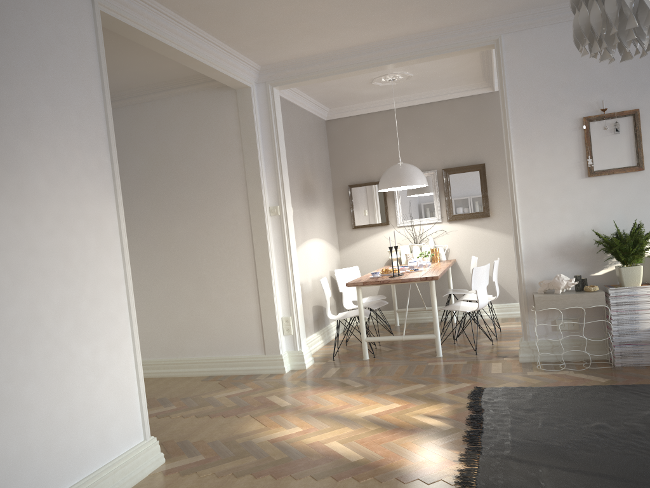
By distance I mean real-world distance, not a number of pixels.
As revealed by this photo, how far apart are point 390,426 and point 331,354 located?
2.26 metres

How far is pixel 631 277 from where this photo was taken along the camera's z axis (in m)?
4.16

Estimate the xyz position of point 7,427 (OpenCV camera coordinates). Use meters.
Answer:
(-1.33, 0.73, 2.35)

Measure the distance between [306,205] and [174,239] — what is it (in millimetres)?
1546

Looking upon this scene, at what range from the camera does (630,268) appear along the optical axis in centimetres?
415

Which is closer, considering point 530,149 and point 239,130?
point 530,149

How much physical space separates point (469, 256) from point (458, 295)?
0.50 meters

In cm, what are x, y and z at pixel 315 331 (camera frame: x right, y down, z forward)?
(-11, 85, 611)

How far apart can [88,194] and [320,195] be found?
3989mm

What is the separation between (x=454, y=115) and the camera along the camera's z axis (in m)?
6.75

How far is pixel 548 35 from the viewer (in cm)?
445

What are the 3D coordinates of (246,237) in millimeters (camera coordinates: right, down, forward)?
(-723, -138, 5194)

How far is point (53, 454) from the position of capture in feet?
8.43

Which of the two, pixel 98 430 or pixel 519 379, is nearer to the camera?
pixel 98 430

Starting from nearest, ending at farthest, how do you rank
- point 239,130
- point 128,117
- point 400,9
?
point 400,9, point 239,130, point 128,117

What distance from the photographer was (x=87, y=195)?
2.93 m

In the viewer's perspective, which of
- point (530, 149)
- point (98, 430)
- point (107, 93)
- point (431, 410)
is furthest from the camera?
point (530, 149)

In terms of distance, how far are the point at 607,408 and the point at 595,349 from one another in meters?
1.20

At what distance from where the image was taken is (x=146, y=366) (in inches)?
219

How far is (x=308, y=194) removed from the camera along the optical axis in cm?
633

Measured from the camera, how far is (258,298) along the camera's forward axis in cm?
520

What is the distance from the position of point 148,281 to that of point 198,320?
2.15ft

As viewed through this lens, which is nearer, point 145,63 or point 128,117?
point 145,63
